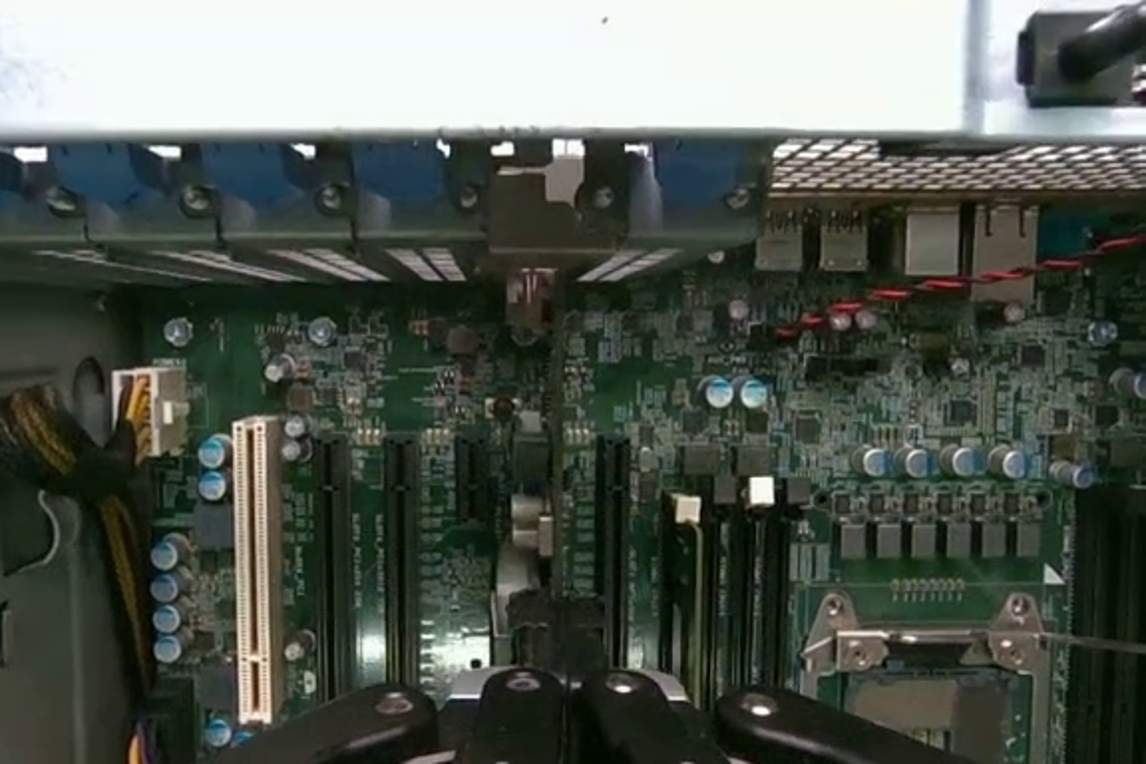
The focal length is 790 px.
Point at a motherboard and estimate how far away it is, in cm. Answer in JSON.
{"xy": [798, 486], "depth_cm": 21.3}
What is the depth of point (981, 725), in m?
0.233
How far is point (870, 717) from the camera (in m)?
0.232
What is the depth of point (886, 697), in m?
0.231
